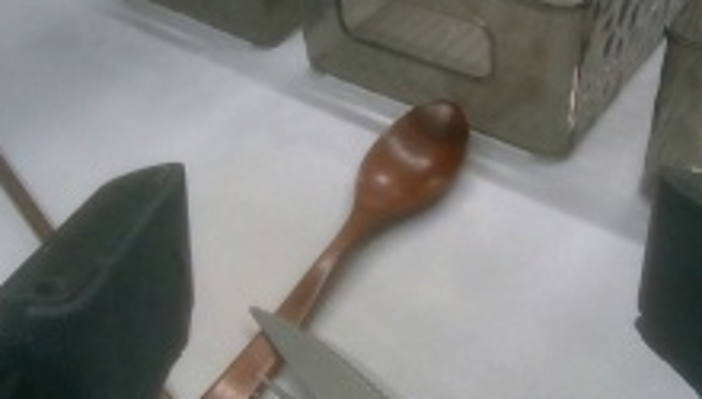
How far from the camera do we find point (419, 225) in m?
0.287

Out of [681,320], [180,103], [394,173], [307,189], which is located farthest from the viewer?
[180,103]

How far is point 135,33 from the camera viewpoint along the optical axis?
427 millimetres

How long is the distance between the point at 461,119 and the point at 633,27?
0.088m

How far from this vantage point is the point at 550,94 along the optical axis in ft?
0.910

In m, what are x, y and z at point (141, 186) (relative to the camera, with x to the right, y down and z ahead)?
(-0.026, -0.002, 0.088)

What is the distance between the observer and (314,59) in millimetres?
365

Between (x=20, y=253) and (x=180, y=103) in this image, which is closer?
(x=20, y=253)

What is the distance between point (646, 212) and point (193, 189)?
19.6 centimetres

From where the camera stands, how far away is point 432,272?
0.269 metres

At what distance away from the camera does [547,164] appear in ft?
0.992

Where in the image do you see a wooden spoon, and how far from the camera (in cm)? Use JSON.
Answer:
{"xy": [397, 173], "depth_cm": 28.7}

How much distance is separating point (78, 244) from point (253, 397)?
0.173 metres

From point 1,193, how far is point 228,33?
0.154 metres

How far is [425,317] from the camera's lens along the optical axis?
256 millimetres

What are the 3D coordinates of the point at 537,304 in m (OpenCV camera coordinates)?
(0.068, 0.038, 0.253)

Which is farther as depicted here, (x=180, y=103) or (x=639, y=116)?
(x=180, y=103)

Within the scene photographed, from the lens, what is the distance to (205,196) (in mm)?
316
